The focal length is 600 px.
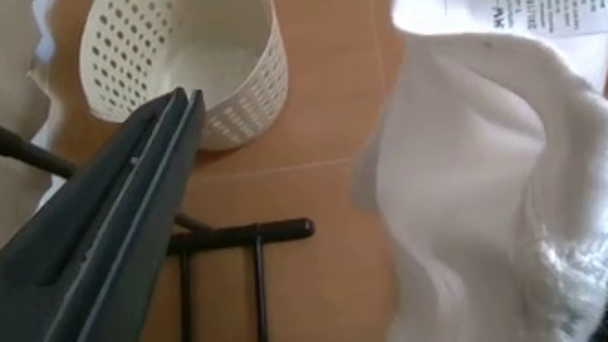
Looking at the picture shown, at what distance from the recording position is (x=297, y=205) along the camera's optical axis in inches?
49.66

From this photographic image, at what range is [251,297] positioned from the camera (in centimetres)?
125.5

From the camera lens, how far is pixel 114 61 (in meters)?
1.208

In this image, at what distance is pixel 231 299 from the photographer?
126.3 centimetres

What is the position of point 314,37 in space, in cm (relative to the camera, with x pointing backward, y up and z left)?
(-133.5, 30.5, -2.7)

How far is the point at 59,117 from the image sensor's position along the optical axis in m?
1.379

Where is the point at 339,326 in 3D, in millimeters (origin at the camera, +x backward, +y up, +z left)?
(-1190, -306, -76)

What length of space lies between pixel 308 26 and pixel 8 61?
0.613m

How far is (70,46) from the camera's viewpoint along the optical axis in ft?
4.640

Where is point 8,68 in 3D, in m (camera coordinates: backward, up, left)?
(-1.222, 0.204, 0.574)

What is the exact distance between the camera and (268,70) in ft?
3.731

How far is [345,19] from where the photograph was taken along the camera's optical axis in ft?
4.344

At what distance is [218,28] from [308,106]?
25.8cm

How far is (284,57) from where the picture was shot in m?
1.228

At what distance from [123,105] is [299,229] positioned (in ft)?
1.400
